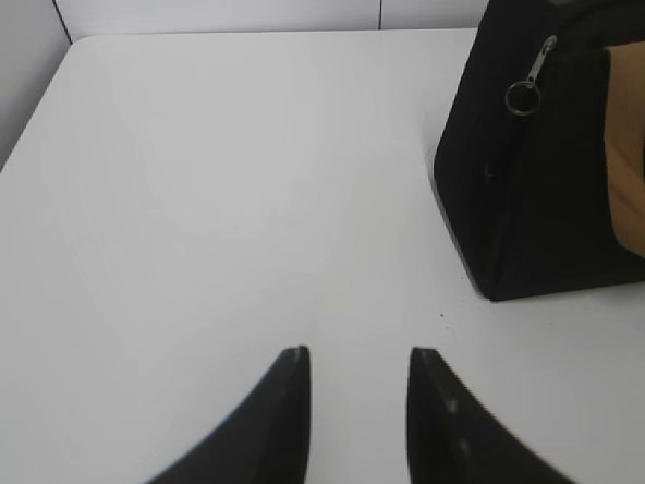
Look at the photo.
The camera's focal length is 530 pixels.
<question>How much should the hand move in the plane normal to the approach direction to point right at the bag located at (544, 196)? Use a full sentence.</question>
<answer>Move the gripper 12.9 centimetres to the right and 2.6 centimetres down.</answer>
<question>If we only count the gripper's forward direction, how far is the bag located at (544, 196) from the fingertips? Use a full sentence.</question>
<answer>The bag located at (544, 196) lies ahead of the gripper tips, along the gripper axis, by 25.6 centimetres.</answer>
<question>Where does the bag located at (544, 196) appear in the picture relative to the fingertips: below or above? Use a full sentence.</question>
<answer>The bag located at (544, 196) appears above the fingertips in the picture.</answer>
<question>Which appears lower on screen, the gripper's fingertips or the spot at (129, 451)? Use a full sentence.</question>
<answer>In the image, the spot at (129, 451) appears lower than the gripper's fingertips.</answer>
